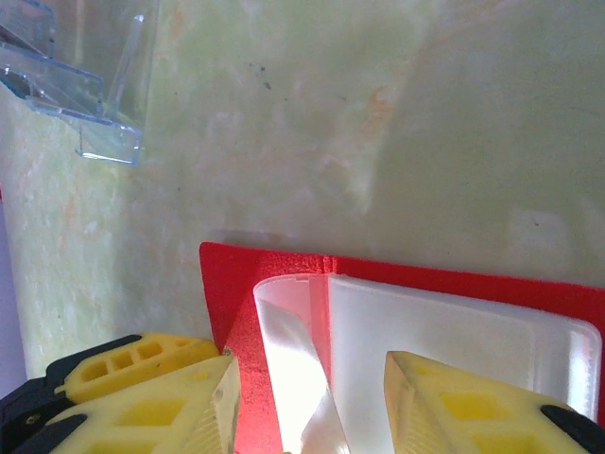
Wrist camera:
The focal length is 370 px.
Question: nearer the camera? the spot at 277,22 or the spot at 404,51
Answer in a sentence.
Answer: It looks like the spot at 404,51 is nearer.

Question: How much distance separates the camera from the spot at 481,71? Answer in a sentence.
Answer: It's roughly 93 millimetres from the lens.

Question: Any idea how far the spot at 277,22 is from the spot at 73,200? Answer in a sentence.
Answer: I'd say 247 millimetres.

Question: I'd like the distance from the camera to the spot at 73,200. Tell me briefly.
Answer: Roughly 297 millimetres.

